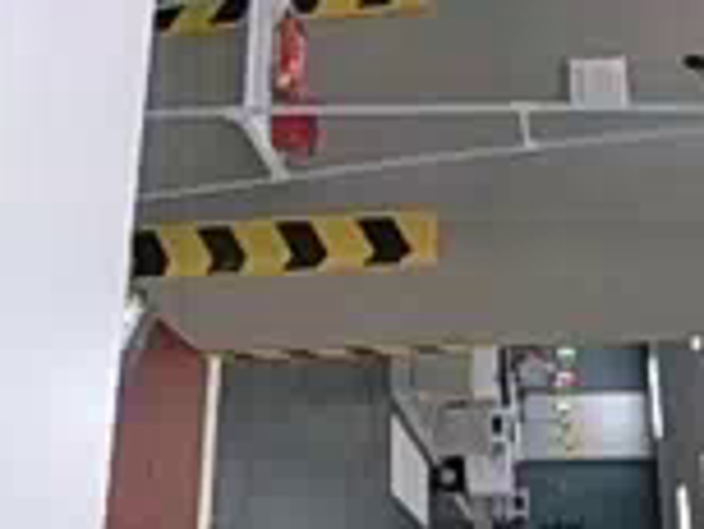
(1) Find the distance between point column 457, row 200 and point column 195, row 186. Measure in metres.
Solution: about 0.60 meters
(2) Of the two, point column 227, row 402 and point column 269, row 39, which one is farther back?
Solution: point column 227, row 402
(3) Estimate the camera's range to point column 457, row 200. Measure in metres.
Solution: about 2.21 meters
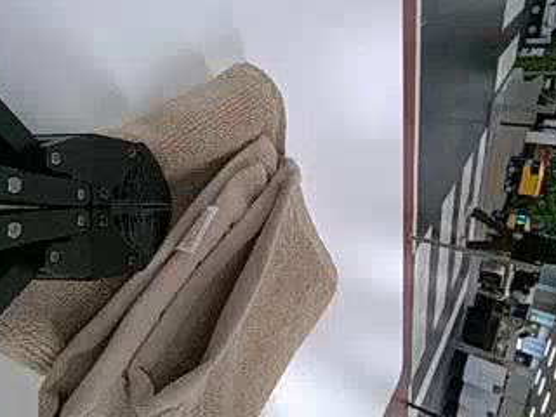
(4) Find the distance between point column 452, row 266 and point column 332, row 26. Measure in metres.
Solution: about 6.03 meters
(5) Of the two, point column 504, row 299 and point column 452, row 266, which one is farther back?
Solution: point column 504, row 299
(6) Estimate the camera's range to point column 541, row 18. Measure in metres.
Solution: about 7.30 meters
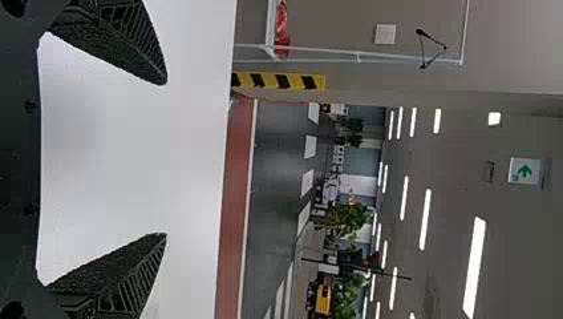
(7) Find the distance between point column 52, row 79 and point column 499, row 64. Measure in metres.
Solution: about 2.17 meters
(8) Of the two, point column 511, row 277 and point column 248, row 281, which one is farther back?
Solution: point column 248, row 281
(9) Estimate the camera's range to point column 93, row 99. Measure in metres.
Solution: about 0.24 meters
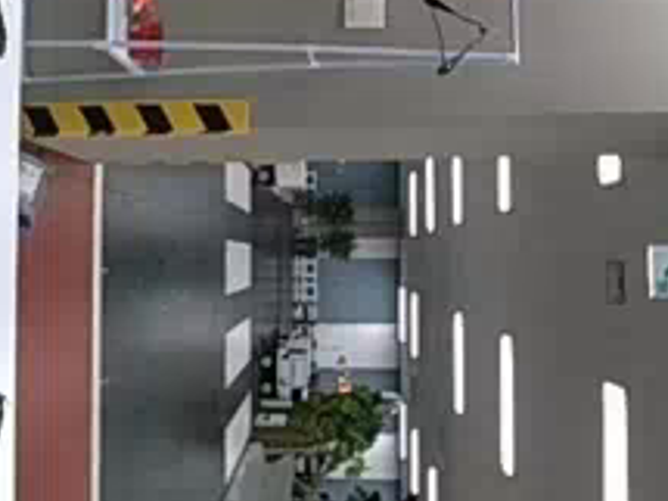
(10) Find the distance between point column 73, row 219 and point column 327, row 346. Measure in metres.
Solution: about 8.45 meters
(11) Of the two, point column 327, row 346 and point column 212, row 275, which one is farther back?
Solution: point column 327, row 346
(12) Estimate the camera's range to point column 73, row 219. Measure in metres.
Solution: about 2.75 meters
